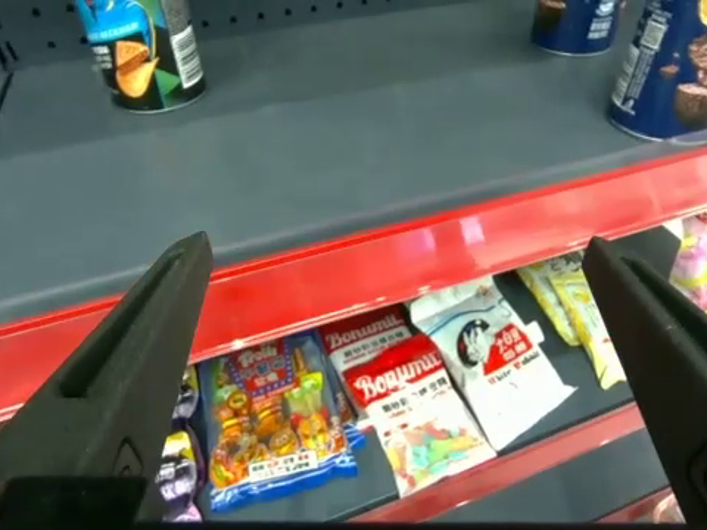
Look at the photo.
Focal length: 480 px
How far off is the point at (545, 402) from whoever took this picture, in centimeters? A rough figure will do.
60 centimeters

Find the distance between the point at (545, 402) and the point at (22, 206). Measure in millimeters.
571 millimeters

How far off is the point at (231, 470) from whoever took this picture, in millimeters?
526 millimeters

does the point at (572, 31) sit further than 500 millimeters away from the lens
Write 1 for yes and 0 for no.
0

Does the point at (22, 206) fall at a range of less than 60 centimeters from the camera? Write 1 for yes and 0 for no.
1

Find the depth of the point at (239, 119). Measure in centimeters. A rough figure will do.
33 centimeters

